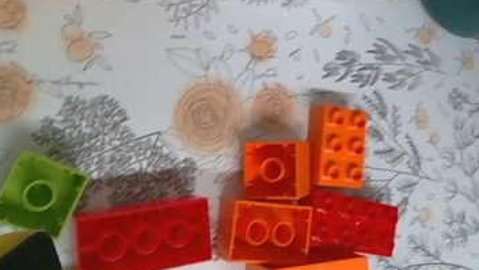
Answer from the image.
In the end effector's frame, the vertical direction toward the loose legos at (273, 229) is down.
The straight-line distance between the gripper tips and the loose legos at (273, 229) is 0.20 m.
